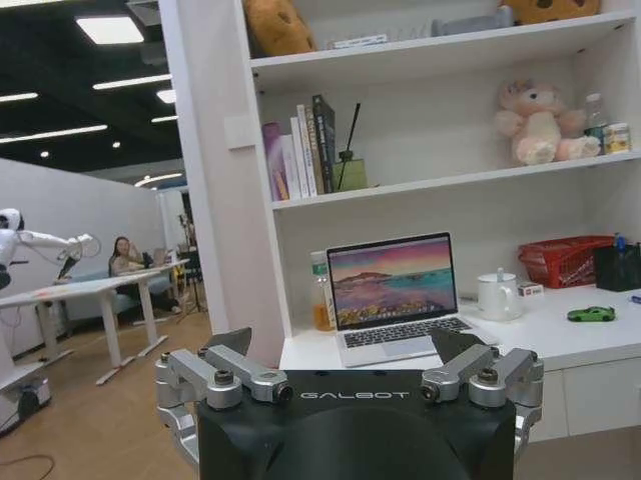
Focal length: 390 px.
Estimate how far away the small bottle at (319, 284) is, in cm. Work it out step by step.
Actual size ≈ 20.2 cm
Edges: (317, 252), (322, 330)
Apparent size = √((322 - 317)² + (330 - 252)²) = 78 px
Depth = focal length × actual size / apparent size = 390 × 20.2 / 78 = 101.0 cm
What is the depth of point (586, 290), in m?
1.038
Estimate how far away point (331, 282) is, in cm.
93.9
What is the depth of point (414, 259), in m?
0.939
